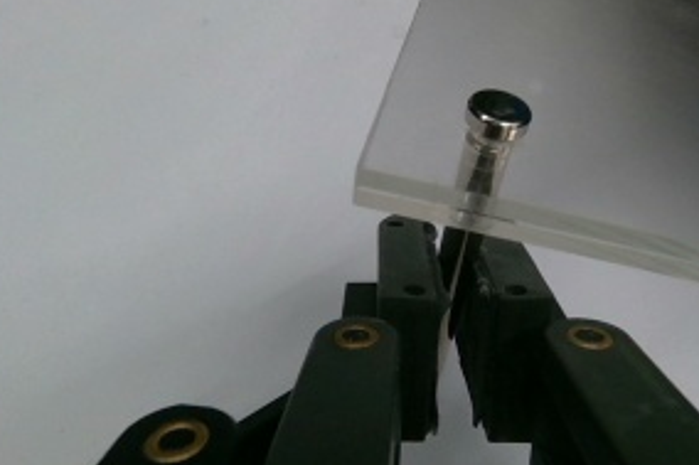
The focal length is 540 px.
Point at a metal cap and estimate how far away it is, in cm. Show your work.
Position in the image: (498, 114)
Endpoints: (469, 108), (528, 123)
Span in pixels = sqrt((528 - 469)^2 + (123 - 108)^2) = 61 px
Physical span: about 1.0 cm
Depth = focal length * physical span / span in pixels = 540 * 1.0 / 61 = 8.9 cm
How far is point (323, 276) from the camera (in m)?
0.132
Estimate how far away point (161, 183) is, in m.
0.140
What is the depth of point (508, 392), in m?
0.082
